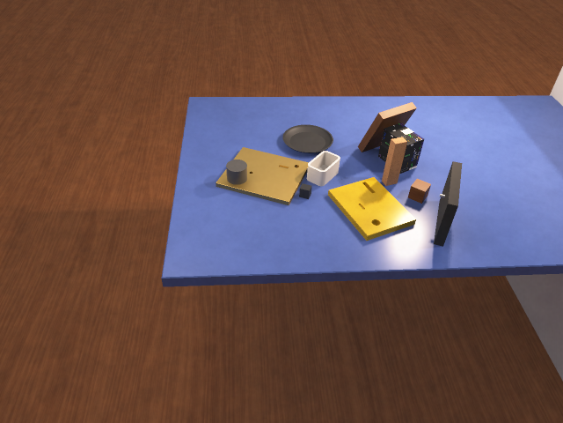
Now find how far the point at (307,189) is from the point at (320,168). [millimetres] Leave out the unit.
119
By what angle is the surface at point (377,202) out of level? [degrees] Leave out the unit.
0
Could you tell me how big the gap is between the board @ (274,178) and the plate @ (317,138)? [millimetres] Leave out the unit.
34
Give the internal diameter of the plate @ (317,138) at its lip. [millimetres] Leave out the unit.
131
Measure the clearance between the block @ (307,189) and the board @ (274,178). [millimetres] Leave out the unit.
12
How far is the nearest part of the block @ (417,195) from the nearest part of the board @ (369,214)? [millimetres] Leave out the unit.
43
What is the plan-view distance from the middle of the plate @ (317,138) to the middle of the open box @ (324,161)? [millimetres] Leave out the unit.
149
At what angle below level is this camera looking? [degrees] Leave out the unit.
42
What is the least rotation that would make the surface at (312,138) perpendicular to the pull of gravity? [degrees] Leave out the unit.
0
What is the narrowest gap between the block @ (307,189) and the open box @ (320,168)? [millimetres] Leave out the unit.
39
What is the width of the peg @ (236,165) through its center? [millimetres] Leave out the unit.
50
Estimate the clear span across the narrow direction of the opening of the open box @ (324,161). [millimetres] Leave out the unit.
42
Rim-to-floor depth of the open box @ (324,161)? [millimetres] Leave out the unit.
39
